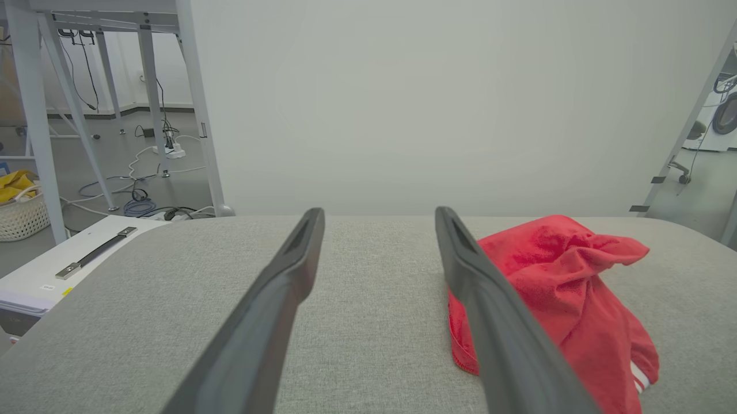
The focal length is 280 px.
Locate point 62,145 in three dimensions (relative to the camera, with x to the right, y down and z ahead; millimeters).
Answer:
(-1975, -337, 1729)

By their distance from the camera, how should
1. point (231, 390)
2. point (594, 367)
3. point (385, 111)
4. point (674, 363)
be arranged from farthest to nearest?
point (385, 111), point (674, 363), point (594, 367), point (231, 390)

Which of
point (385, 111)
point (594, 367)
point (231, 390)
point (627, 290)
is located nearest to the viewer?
point (231, 390)

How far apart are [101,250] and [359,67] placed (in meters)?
0.733

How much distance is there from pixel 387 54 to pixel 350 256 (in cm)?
42.3

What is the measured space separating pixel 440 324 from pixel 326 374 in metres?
0.122

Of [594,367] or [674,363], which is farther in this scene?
[674,363]

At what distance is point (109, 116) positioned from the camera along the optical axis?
7.202ft

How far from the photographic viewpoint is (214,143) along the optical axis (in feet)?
2.113

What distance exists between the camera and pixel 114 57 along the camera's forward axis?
2334mm

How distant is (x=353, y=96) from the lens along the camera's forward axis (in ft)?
1.987

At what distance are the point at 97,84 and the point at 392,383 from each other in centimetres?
294.4

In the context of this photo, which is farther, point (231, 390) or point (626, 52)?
point (626, 52)

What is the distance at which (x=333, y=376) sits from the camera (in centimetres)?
23.4

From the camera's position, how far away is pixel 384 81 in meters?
0.595

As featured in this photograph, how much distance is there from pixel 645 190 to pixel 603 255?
31.32 inches

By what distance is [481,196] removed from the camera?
0.733m

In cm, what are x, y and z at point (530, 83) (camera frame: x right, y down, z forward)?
(35.6, -24.9, 60.8)

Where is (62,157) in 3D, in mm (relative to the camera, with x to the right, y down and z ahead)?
(-1771, -228, 1552)

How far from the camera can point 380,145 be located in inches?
25.94

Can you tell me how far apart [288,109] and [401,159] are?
28.1 cm

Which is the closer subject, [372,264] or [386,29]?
[372,264]

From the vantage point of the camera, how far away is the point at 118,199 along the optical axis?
1.180 metres
